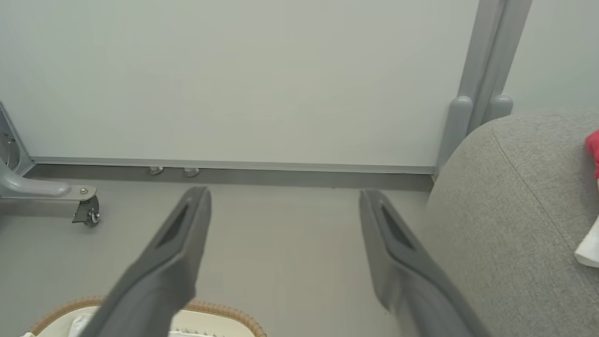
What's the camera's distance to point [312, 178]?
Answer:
87.7 cm.
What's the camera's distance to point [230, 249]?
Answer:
70.5 cm.
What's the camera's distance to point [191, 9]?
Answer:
63.0 cm.
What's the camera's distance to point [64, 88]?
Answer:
72.8 cm.
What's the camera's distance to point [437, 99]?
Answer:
69.9 cm.
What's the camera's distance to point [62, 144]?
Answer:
81.1 cm.
